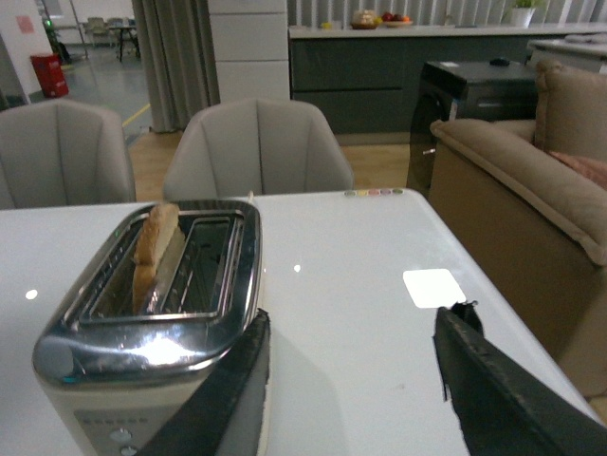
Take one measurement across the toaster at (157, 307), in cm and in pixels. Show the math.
Physical size: about 25.5 cm
Endpoints: (64, 422), (243, 202)
Apparent size = sqrt((243 - 64)^2 + (422 - 202)^2) = 284 px
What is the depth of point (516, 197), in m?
1.210
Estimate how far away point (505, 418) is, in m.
0.070
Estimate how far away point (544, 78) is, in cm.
157.7
